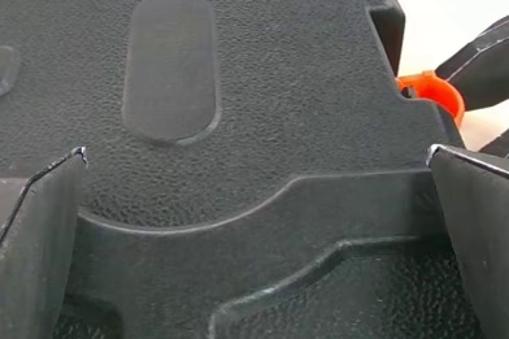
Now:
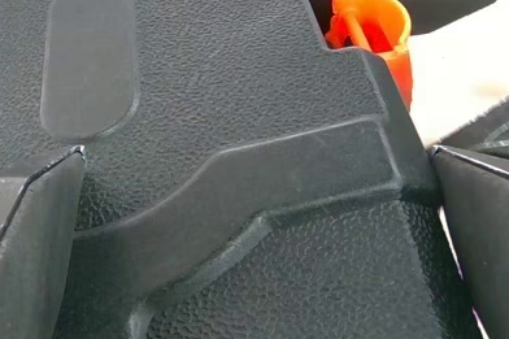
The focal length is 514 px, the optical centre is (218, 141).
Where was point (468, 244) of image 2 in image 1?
on the gripper
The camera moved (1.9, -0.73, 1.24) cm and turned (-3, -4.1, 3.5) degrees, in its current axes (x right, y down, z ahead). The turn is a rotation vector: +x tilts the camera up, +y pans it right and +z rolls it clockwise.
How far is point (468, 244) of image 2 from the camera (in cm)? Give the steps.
In image 1: it moves with the camera, so can't triangulate
Estimated depth: about 8.5 cm
